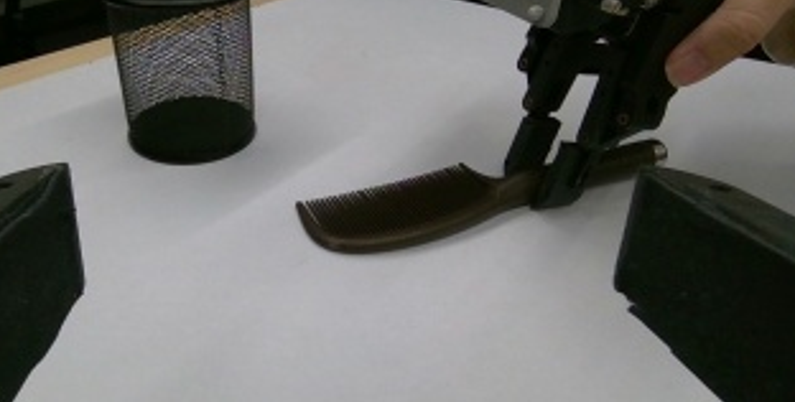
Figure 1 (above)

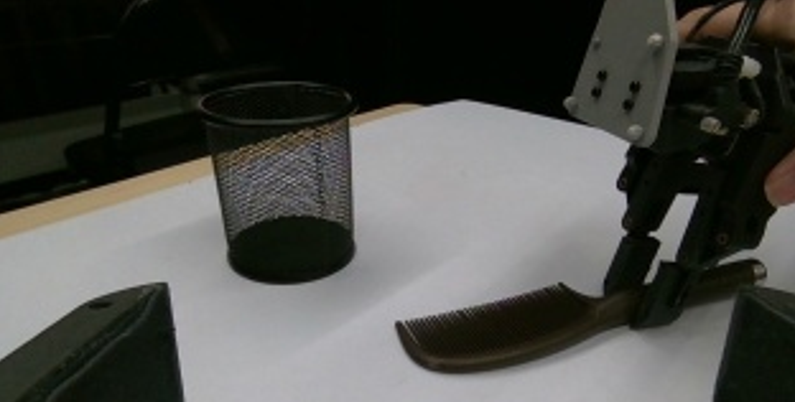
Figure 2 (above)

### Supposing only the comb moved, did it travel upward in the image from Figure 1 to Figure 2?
No.

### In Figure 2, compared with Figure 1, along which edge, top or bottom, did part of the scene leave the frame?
Bottom.

